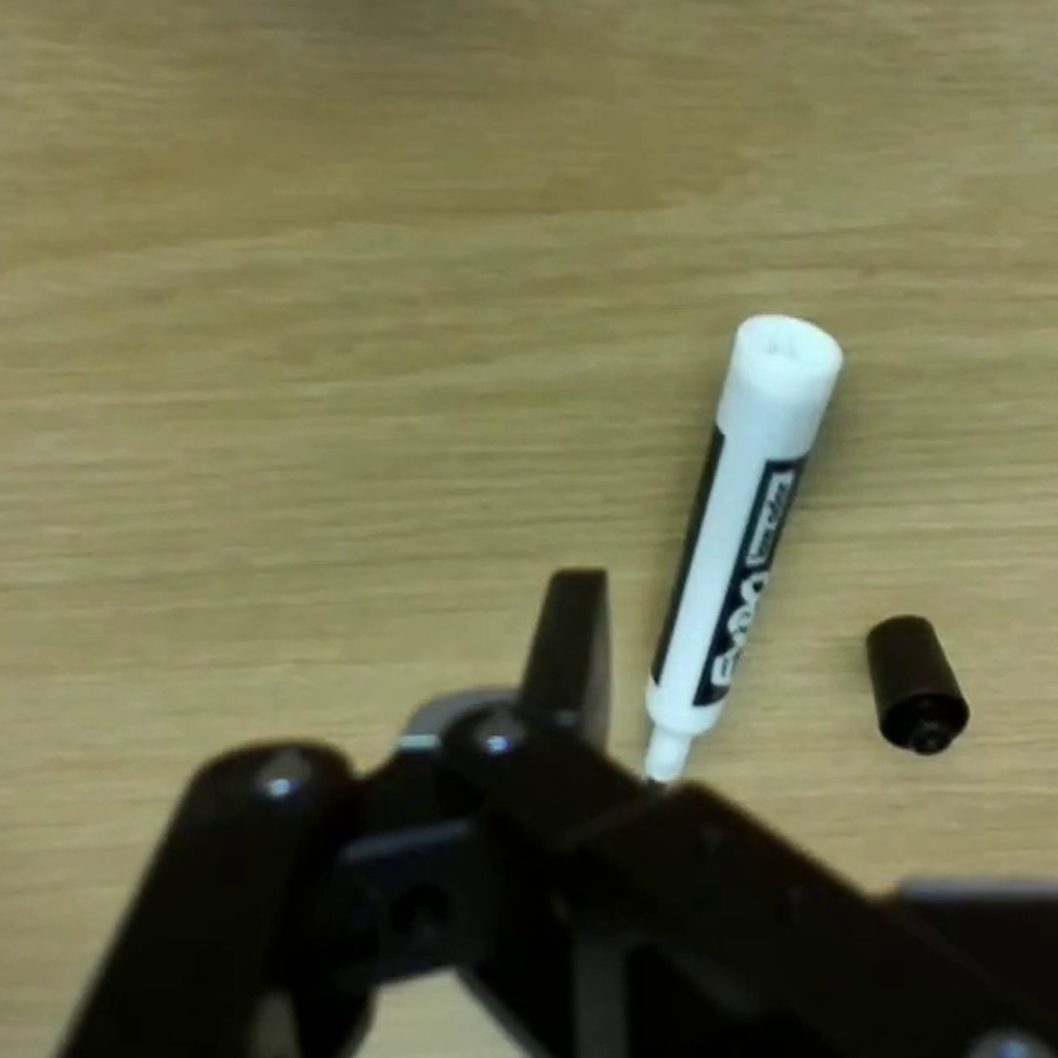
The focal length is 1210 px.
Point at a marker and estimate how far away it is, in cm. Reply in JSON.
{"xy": [785, 351], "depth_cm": 20.4}
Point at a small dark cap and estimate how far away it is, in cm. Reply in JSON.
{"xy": [925, 713], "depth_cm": 24.4}
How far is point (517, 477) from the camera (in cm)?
22.7
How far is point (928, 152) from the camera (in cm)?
19.6
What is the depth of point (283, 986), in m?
0.09
